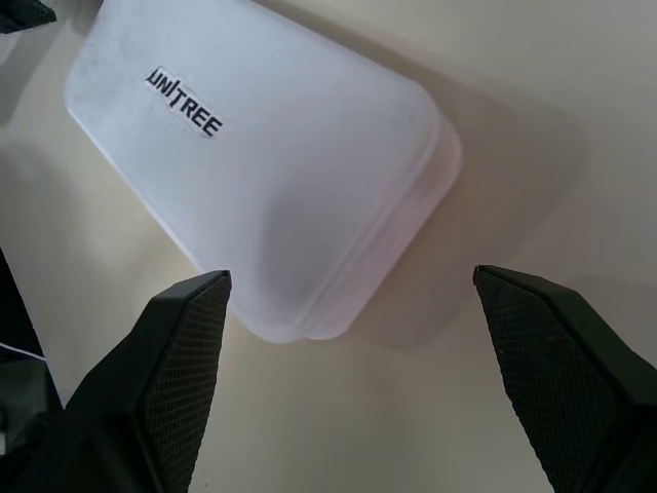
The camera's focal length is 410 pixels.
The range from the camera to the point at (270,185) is twelve centimetres.
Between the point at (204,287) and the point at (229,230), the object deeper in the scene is the point at (229,230).
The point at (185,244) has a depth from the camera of fourteen centimetres.
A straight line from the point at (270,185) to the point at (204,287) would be five centimetres long.
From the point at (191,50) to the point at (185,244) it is eight centimetres.
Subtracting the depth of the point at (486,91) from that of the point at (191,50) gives three centimetres.
